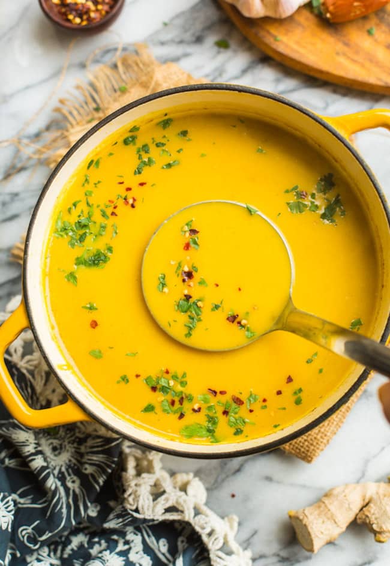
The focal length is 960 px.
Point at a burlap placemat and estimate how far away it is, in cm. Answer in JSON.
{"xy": [101, 105], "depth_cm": 70.8}
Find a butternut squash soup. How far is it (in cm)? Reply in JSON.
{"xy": [206, 274], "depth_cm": 63.0}
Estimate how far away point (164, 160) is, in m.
0.64
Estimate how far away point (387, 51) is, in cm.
69.0
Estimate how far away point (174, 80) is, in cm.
68.7
